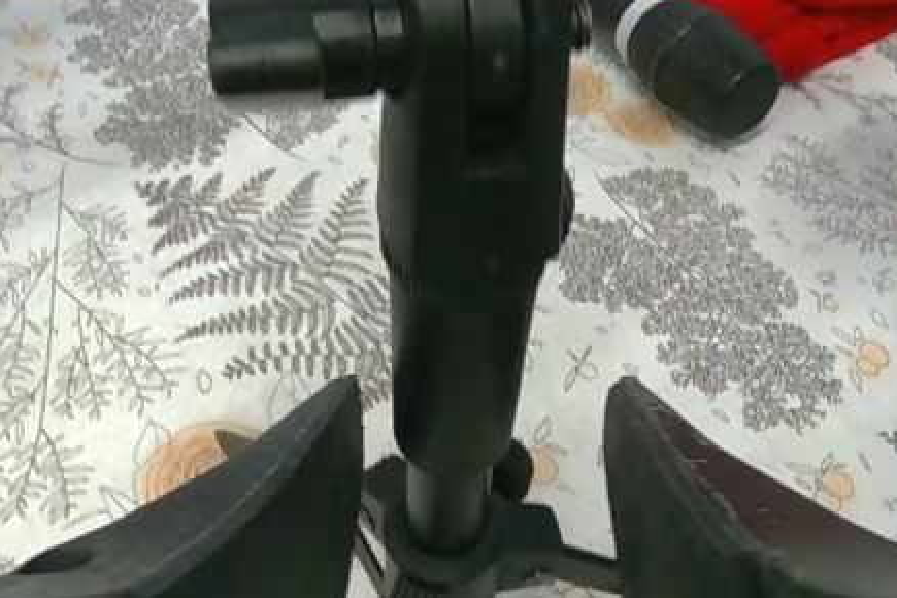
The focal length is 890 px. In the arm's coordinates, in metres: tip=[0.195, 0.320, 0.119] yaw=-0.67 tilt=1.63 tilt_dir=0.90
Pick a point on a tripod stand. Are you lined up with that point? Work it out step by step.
Tripod stand: pixel (458, 198)
Going straight down, the gripper lands at: (480, 400)
Gap right in the picture ≈ -0.006 m
Gap up in the picture ≈ -0.019 m, after correcting for the viewing angle (in raw pixels, the point is above the landing spot)
Picture right, in the arm's axes = (cos(yaw), sin(yaw)) = (cos(-0.67), sin(-0.67)) = (0.784, -0.621)
Picture up, in the arm's axes = (-sin(yaw), cos(yaw)) = (0.621, 0.784)
Move = gap right × picture right + gap up × picture up = -0.006 × (0.784, -0.621) + (-0.019) × (0.621, 0.784) = (-0.017, -0.011) m
Target = tip + move = (0.195, 0.320) + (-0.017, -0.011) = (0.178, 0.309) m
Length of the move = √((-0.017)² + (-0.011)²) = 0.02025 m
Lined up (within 0.02 m)? 0.02025 ≥ 0.02, so no
